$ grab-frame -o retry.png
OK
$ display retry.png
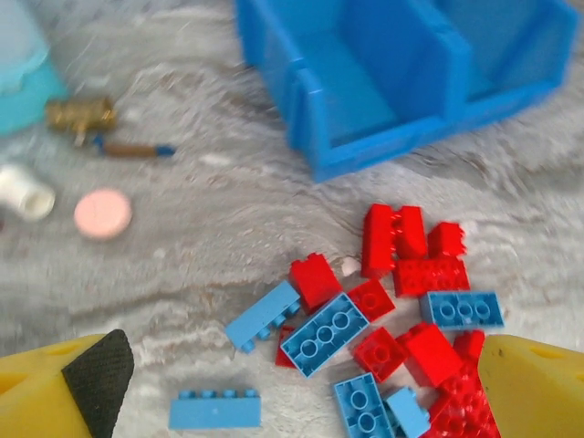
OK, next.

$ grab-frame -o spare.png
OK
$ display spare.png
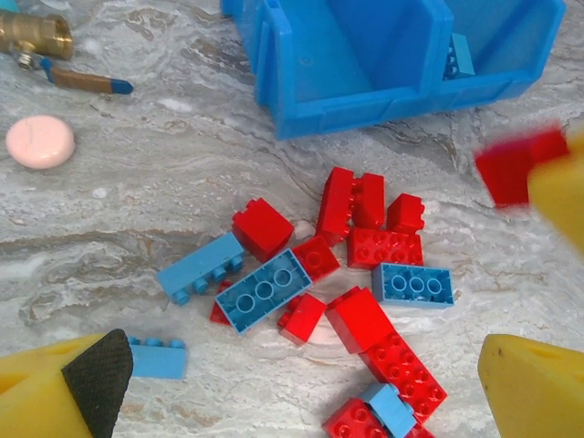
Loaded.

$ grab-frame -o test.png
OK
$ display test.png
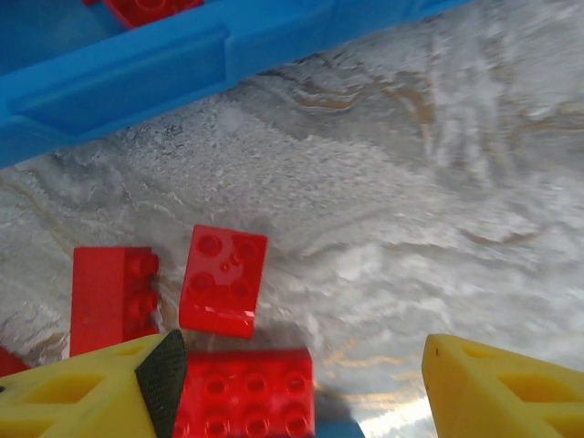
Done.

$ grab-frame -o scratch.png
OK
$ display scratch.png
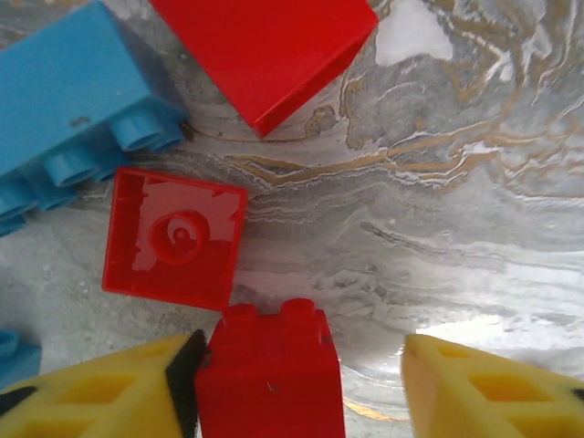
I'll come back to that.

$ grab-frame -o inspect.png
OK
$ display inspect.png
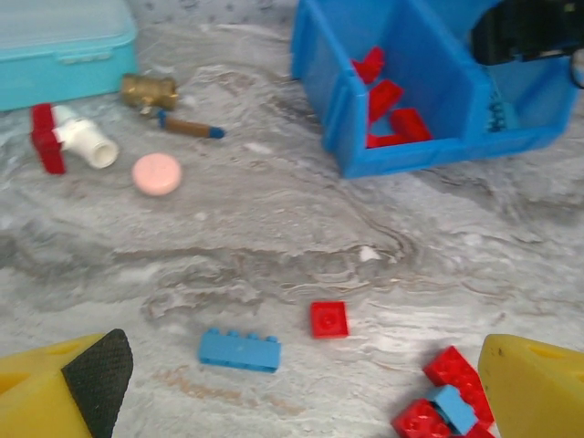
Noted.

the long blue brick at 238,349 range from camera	28 cm
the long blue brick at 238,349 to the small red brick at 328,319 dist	9 cm
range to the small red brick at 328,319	32 cm
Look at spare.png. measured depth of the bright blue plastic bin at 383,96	33 cm
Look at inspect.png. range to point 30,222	34 cm
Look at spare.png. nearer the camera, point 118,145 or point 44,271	point 44,271
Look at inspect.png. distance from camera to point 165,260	34 cm
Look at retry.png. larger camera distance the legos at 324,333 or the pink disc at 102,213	the pink disc
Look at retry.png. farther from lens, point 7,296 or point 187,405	point 7,296
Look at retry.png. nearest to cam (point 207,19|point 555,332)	point 555,332
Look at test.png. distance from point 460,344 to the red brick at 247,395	10 cm
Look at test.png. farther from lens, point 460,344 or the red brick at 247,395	the red brick at 247,395
